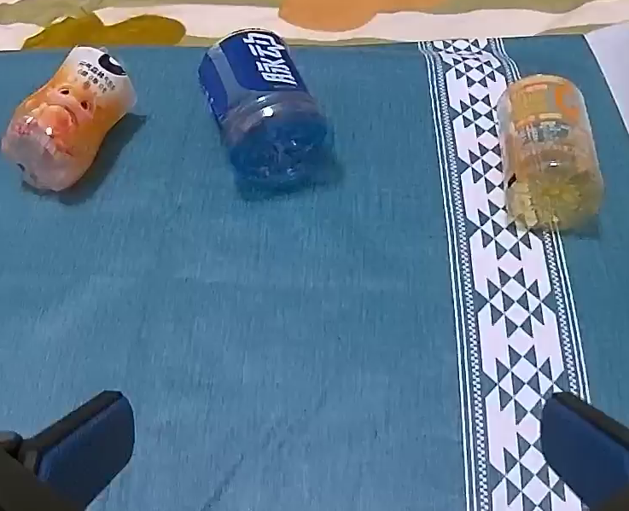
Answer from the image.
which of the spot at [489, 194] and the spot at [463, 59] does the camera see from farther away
the spot at [463, 59]

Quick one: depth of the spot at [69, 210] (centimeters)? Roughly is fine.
38 centimetres

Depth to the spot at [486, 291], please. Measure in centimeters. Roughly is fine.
34 centimetres

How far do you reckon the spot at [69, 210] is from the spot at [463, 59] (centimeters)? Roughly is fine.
30 centimetres

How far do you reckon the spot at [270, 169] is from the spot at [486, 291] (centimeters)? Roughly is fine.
14 centimetres

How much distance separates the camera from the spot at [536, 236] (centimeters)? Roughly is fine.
36 centimetres

